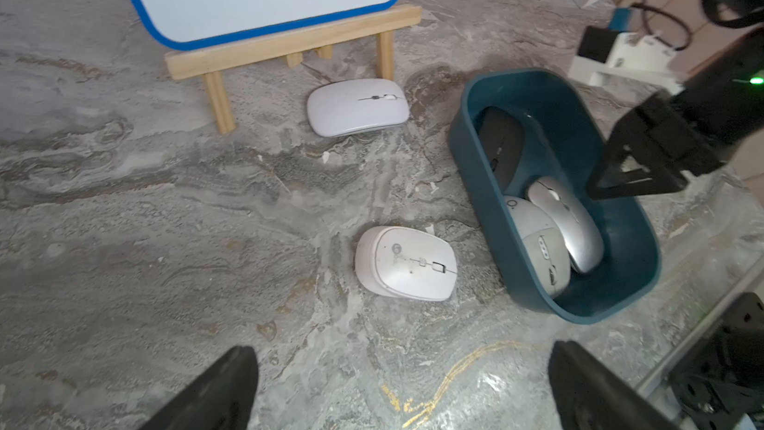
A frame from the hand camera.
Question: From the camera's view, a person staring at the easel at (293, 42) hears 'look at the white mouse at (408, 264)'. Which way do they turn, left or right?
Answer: right

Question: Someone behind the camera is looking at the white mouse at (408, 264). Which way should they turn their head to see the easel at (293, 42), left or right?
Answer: left

